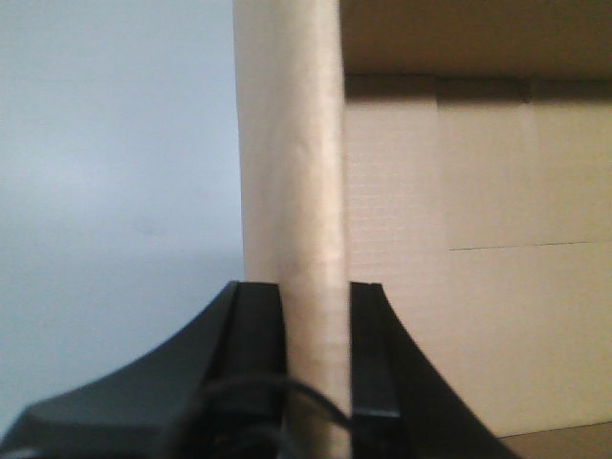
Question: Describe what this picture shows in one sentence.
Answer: A close-up from above shows the edge of an open cardboard box on a pale, plain surface, with the dark fingers of a gripper at the bottom.

Question: Quick one: depth of the spot at (424, 309), in cm?
Answer: It's roughly 32.3 centimetres from the lens.

Question: What's the straight distance from the spot at (495, 235) over to the spot at (358, 58), in cm?
Answer: I'd say 16.2 centimetres.

Question: need distance the spot at (439, 258) to the spot at (469, 422)
Use cm.
Answer: Around 27.6 centimetres.

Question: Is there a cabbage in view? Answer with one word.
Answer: No

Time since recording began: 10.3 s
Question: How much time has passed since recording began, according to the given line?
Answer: 10.3 s have passed since recording began.

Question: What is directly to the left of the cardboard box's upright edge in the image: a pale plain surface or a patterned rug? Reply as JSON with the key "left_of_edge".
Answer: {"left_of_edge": "pale plain surface"}

